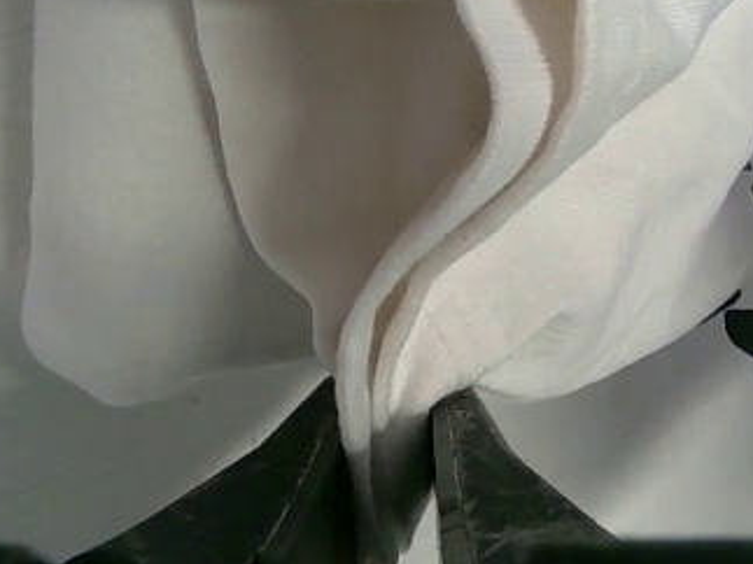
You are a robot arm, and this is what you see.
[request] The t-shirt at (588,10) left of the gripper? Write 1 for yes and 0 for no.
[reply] 0
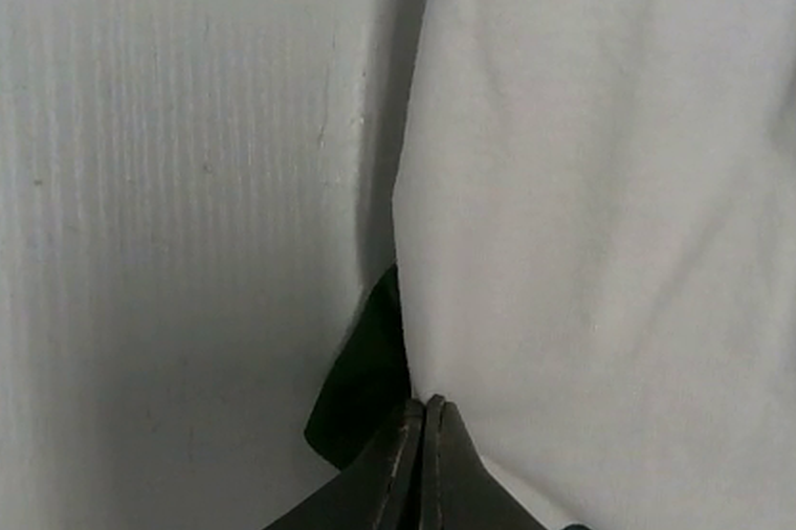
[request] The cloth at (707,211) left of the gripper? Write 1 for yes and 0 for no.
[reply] 0
